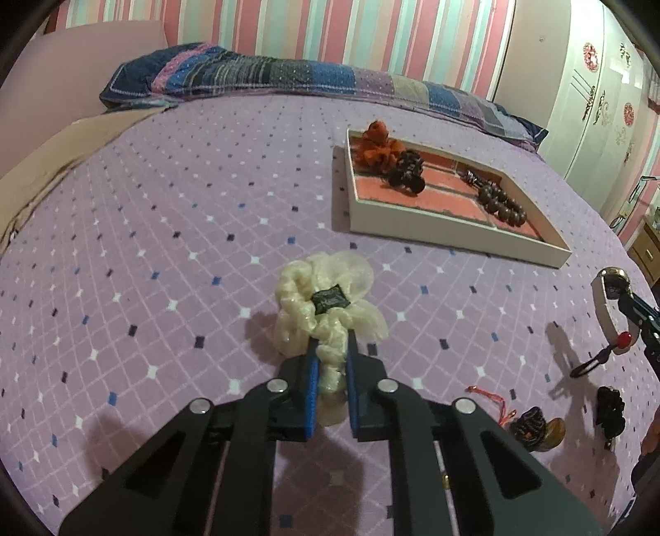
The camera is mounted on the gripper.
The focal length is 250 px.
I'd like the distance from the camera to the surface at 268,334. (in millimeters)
148mm
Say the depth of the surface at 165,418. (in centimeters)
9.8cm
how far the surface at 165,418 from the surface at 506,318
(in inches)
10.3in
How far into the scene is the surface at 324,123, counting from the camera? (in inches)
19.5in
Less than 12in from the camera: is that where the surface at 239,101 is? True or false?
false
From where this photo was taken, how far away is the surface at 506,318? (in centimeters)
18.2cm
